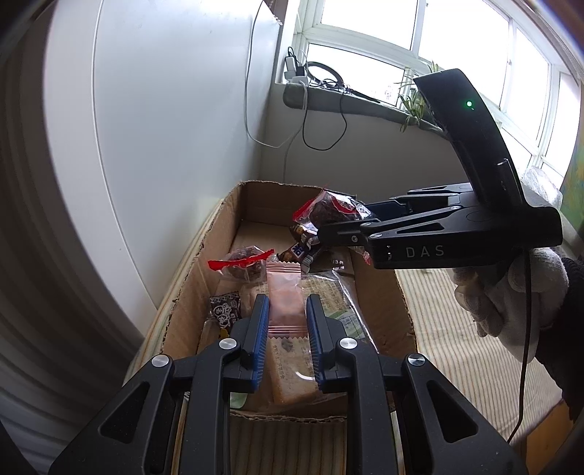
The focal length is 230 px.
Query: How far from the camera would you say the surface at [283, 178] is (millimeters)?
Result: 732
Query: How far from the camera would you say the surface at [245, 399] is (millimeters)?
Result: 136
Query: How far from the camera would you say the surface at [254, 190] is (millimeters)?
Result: 292
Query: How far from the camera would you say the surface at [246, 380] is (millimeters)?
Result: 66
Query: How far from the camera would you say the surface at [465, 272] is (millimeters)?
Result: 119
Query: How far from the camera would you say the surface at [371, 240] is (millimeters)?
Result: 114
